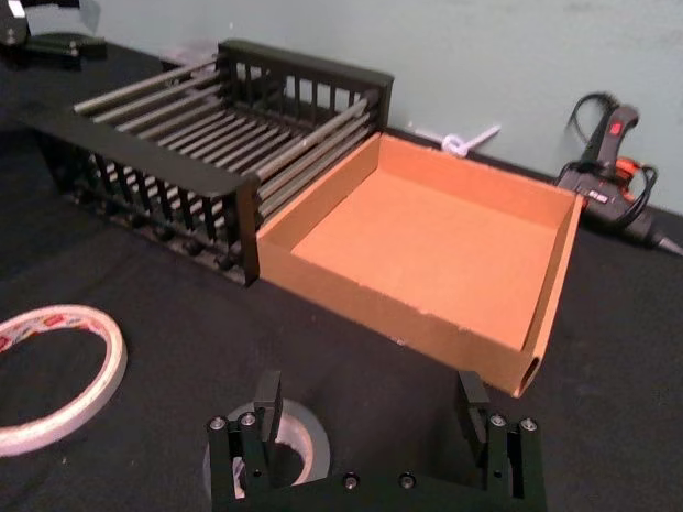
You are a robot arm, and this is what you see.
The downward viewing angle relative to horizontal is 41 degrees.
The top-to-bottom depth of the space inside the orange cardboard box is 38 mm.
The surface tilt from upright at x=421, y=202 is 90 degrees.
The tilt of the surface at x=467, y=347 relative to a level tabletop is 89 degrees.
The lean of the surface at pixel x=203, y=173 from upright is 89 degrees.
